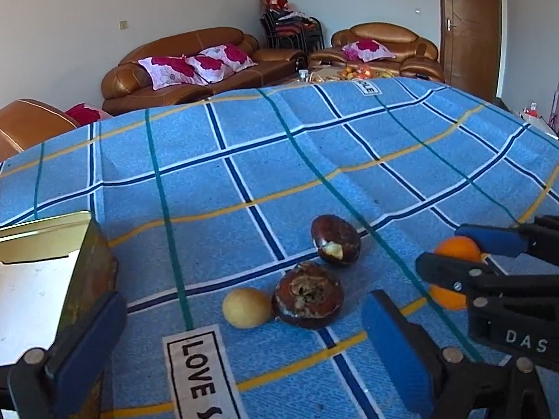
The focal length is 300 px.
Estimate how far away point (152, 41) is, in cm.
253.6
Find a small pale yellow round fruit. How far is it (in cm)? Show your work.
Location: (247, 308)
Edges: (221, 308), (272, 308)
Size in the image = 272 - 221 = 51 px
Actual size: about 3.0 cm
Depth = focal length * actual size / size in the image = 300 * 3.0 / 51 = 17.6 cm
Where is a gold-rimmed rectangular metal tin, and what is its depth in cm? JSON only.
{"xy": [24, 247], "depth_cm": 22.4}
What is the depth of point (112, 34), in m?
2.181
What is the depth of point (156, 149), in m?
0.322
